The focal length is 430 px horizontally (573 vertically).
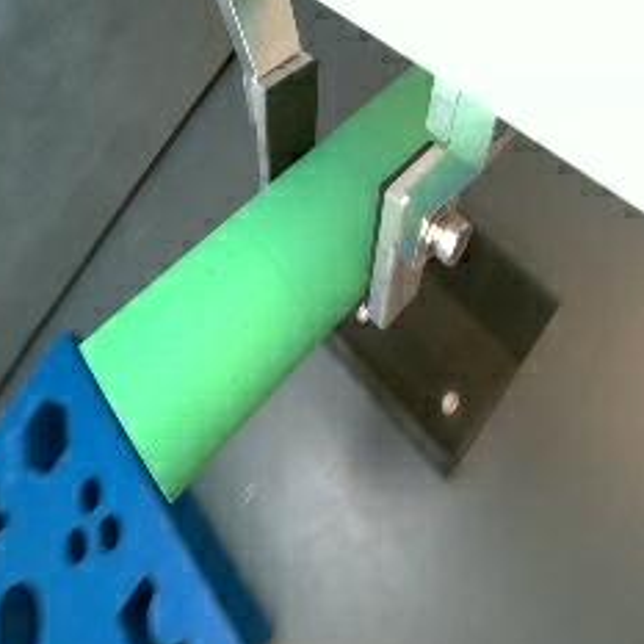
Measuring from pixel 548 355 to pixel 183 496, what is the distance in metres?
0.27

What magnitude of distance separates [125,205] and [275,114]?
1.038 feet

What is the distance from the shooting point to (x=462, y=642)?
26.7 cm

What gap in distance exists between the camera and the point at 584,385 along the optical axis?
0.929ft

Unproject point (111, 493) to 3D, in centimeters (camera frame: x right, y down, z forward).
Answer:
(-14.4, 8.8, 28.9)

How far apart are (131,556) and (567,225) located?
34.2cm

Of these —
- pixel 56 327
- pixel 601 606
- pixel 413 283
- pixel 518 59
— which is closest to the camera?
pixel 518 59

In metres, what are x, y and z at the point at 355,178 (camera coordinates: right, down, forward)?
(0.011, -0.035, 0.142)

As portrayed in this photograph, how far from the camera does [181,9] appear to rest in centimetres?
38.2

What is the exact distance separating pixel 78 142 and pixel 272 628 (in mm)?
341

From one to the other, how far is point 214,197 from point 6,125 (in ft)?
0.57

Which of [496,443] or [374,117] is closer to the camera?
[374,117]

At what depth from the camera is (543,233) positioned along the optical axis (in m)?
0.31

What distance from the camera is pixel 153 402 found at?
0.348 feet

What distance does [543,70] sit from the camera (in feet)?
0.21

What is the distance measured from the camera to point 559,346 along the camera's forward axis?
292 millimetres

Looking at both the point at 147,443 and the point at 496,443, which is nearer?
the point at 147,443

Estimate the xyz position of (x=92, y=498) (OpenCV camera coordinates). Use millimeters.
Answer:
(-166, 96, 303)

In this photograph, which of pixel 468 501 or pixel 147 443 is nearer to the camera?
pixel 147 443

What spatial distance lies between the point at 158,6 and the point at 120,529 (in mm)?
327

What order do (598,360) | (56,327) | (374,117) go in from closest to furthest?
(374,117) → (598,360) → (56,327)

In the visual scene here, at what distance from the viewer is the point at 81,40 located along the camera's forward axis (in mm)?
358

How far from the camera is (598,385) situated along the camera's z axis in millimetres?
281
